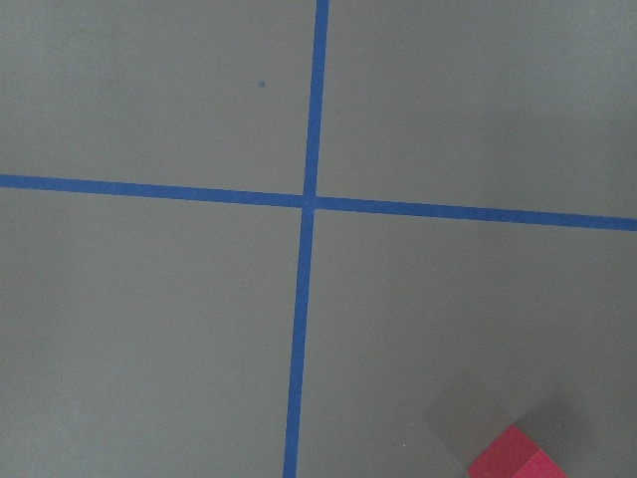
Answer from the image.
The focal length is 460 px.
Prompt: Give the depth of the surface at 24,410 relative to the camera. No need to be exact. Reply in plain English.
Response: The z-distance from the camera to the surface at 24,410 is 356 mm.

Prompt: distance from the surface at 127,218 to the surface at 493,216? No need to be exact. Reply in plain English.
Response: In the real scene, the surface at 127,218 and the surface at 493,216 are separated by 286 mm, point to point.

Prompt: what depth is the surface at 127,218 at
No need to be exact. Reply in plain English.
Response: The camera sees the surface at 127,218 at a depth of 361 mm.

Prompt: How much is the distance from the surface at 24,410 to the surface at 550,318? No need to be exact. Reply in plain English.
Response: Between the surface at 24,410 and the surface at 550,318, the distance is 415 mm.

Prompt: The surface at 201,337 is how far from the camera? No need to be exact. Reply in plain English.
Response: Judging by eye, the surface at 201,337 is 358 mm from the camera.

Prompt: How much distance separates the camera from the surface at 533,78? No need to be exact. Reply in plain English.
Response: Relative to the camera, the surface at 533,78 sits at a depth of 366 mm.

